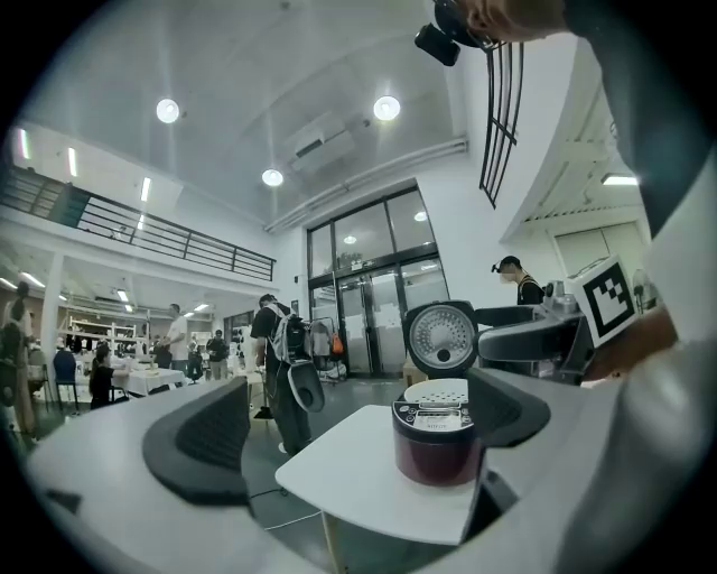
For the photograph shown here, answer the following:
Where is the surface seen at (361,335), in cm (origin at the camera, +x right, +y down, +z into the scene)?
(-0.3, 106.2, 384.0)

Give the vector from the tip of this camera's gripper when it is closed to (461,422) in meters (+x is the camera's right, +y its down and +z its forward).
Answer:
(0.171, 0.184, 0.121)

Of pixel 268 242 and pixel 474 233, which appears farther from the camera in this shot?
pixel 268 242

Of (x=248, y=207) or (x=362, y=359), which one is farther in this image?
(x=248, y=207)

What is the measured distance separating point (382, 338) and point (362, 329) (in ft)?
1.714

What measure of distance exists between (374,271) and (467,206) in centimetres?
247.1

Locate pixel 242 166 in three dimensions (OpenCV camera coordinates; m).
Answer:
(-3.134, -3.267, 3.314)

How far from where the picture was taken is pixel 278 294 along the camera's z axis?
477.4cm

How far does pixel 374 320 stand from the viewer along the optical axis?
3.760 meters

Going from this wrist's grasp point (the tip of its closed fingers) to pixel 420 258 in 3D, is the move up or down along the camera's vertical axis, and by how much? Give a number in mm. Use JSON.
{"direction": "up", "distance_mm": 740}

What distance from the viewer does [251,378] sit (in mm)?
1469

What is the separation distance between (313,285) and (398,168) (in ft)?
12.298

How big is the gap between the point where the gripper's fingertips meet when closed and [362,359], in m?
3.933

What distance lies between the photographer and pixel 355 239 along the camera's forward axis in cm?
435.6

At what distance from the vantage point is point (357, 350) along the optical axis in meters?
3.819

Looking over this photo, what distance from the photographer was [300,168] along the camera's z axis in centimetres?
357.6

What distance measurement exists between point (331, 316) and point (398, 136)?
4690 millimetres

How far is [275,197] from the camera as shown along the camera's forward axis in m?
4.585

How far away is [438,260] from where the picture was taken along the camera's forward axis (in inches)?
131.10

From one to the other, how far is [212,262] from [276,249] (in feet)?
7.091

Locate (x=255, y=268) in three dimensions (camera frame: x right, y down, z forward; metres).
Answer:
(-3.067, -0.630, 4.435)

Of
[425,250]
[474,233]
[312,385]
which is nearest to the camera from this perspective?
[312,385]

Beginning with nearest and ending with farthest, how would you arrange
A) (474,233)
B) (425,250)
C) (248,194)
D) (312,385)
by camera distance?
(312,385) → (474,233) → (425,250) → (248,194)

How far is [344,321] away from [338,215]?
299.2 centimetres

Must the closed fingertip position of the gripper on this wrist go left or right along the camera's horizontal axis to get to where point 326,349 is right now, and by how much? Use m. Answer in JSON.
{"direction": "left", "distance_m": 0.806}

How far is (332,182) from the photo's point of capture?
4.233 m

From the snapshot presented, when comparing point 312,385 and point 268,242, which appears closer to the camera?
point 312,385
